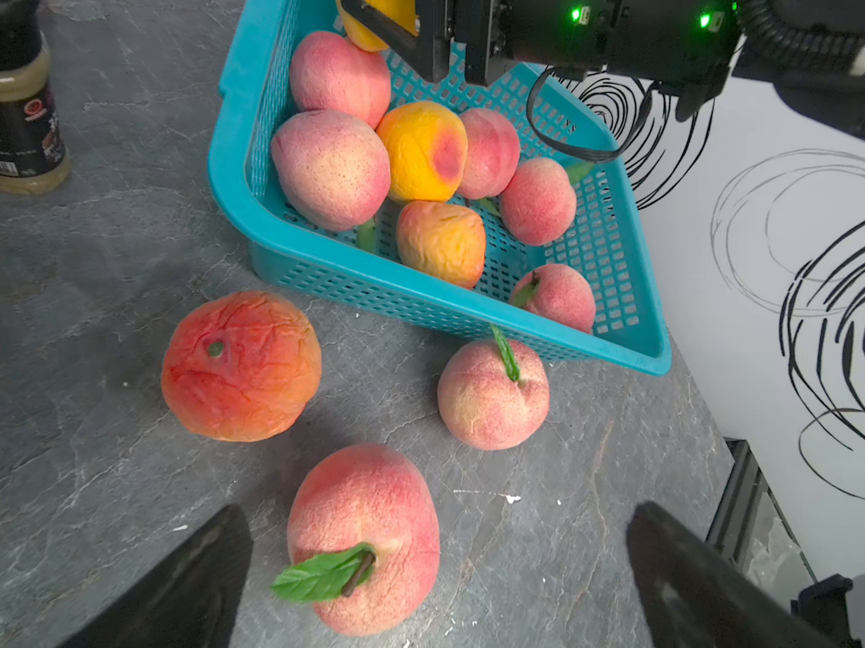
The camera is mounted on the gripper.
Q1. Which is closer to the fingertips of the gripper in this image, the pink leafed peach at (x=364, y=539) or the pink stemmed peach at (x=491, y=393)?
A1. pink leafed peach

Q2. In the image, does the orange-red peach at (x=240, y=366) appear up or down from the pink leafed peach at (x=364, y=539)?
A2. up

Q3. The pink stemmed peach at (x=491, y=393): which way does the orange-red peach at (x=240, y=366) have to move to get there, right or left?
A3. right

